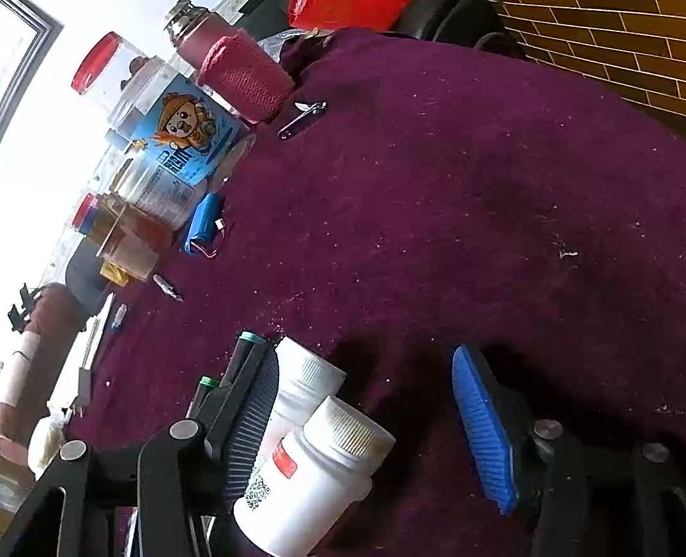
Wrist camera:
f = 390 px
point x=322, y=20 vs the pink flask nearer = the pink flask
the blue-labelled tub distance from lens = 379 mm
distant one of point x=445, y=130, the blue battery pack = the blue battery pack
